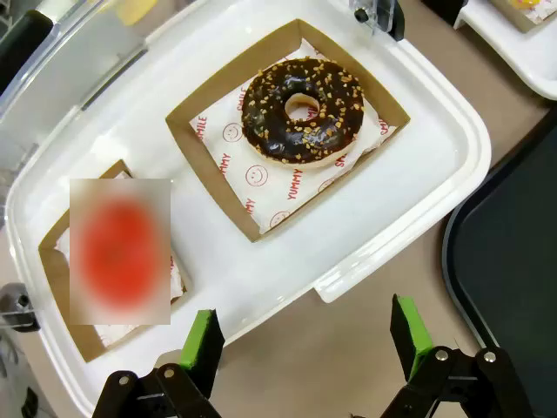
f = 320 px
- Are the camera and point (52, 392) less than 20cm apart?
= no
- Which of the brown cardboard holder at (63, 266) and the white tray at (418, 166) is at the front, depth-wise?
= white tray
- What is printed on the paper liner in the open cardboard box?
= It has red smiley faces and words such as "YUMMY" and "SMILE" on a white background.
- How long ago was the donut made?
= I can't tell from the photo when the donut was made.
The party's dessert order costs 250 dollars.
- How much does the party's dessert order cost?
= 250 dollars
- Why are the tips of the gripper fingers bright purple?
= They're actually green, not purple.
